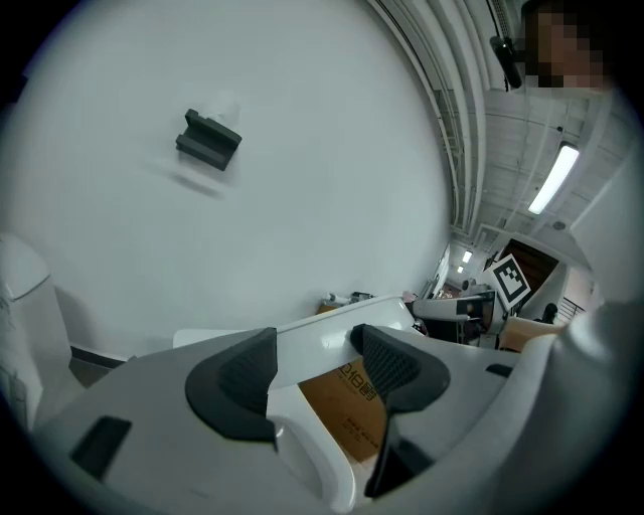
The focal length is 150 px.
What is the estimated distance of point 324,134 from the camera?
54.6 centimetres

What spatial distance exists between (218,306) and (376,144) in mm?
1146

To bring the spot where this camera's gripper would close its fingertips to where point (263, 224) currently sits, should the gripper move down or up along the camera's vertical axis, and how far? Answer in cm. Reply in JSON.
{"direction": "up", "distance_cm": 16.7}

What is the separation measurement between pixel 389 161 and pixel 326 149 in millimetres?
526

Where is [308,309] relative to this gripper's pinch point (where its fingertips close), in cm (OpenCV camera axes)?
(-7.5, 27.9, 77.9)

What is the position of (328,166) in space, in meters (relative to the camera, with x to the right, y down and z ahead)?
(0.040, -0.392, 0.619)

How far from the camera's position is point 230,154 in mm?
392

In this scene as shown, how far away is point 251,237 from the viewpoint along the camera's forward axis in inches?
21.40

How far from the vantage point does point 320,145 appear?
1.828 ft

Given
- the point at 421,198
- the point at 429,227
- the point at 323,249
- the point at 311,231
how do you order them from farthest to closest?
the point at 429,227, the point at 421,198, the point at 323,249, the point at 311,231

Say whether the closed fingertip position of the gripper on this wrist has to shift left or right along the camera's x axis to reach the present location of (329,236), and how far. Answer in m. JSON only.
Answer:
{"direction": "right", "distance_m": 0.044}

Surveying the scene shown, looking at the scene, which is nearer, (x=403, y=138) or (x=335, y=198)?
(x=335, y=198)

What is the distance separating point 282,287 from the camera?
0.713 meters

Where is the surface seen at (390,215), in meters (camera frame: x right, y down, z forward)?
(0.536, -0.293, 1.062)

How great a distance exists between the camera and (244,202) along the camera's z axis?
48.3 cm

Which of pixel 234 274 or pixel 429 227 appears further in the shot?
pixel 429 227

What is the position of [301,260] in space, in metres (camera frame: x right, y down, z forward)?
(-0.087, 0.026, 0.723)

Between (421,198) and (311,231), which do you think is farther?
(421,198)

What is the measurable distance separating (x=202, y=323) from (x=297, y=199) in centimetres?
66.7

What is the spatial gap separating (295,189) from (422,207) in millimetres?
1463

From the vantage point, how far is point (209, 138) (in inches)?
13.07

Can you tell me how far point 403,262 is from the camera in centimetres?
155.3

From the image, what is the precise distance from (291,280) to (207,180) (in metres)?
0.541

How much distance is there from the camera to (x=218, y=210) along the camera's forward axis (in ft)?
1.453

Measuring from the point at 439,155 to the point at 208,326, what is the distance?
254.1 centimetres

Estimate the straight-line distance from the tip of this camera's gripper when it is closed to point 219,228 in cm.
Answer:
51.9

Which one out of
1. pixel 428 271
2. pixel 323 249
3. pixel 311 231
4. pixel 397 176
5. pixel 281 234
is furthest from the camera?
pixel 428 271
